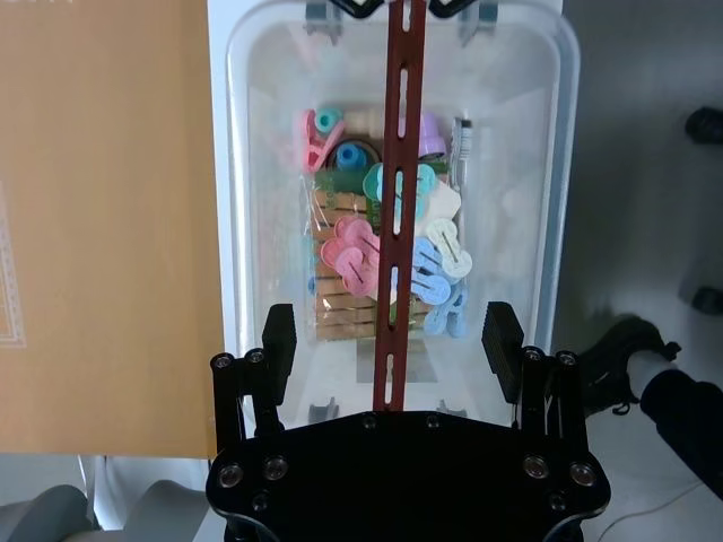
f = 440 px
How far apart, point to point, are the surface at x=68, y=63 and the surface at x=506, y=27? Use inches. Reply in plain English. Somewhere around 15.8 inches.
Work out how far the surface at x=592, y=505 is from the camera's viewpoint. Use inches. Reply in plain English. Estimated at 4.0 inches.
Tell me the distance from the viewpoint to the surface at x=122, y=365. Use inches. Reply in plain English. Depth: 19.1 inches.
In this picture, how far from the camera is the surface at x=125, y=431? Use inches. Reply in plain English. Maybe 19.7 inches.
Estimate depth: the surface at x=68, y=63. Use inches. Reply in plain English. It's about 16.4 inches away.
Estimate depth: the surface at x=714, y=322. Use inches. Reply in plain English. Approximately 39.3 inches.
